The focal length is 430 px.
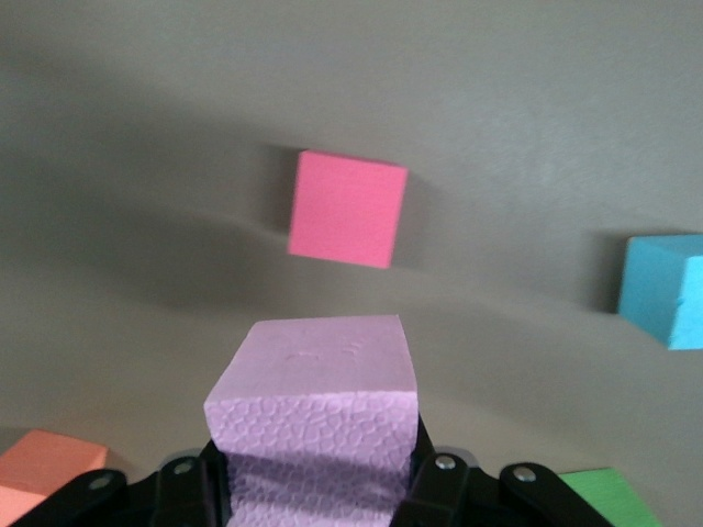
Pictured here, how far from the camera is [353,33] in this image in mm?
269

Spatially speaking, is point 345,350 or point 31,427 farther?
point 31,427

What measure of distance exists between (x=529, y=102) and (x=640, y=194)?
0.338 feet

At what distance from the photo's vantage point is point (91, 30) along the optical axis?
27.0 cm

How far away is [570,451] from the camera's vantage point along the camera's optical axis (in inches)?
13.96

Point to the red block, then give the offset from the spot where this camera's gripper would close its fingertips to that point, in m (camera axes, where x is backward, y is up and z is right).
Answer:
(347,208), offset (-0.076, 0.092, 0.007)

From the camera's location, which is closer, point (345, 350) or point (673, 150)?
point (345, 350)

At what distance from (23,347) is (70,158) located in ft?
0.526

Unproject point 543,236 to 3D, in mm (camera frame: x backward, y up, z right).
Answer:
(-303, 20, 135)

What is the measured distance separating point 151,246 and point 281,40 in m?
0.170

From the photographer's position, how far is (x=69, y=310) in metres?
0.325

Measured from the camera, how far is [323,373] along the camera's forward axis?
4.88 inches

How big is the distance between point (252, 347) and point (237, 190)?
17.7cm

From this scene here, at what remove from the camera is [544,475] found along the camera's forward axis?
0.342 feet

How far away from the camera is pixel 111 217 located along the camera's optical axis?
304 mm

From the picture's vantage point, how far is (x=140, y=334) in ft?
1.083

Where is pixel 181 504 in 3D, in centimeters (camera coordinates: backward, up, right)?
(-9.2, -5.2, -3.8)

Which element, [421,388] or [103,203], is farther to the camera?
[421,388]
